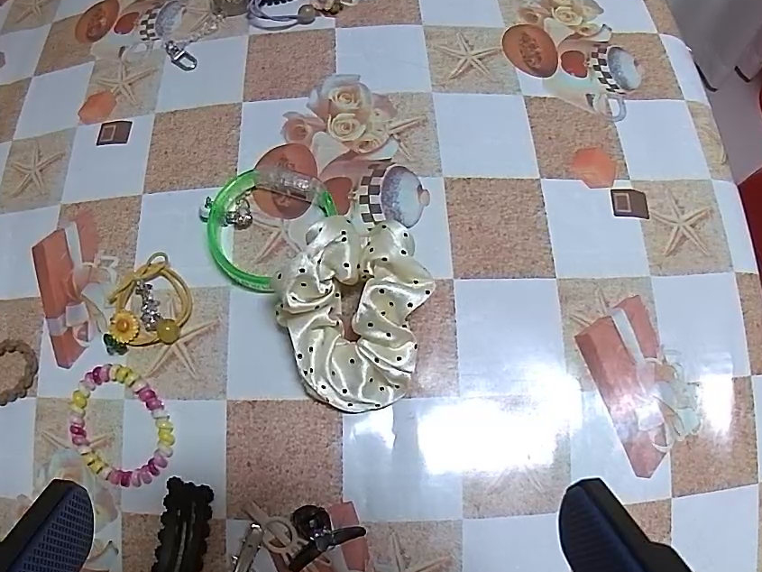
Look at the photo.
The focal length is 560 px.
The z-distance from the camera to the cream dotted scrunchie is 29 centimetres.
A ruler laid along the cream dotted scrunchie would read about 9 centimetres.
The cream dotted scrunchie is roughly 7 centimetres across.
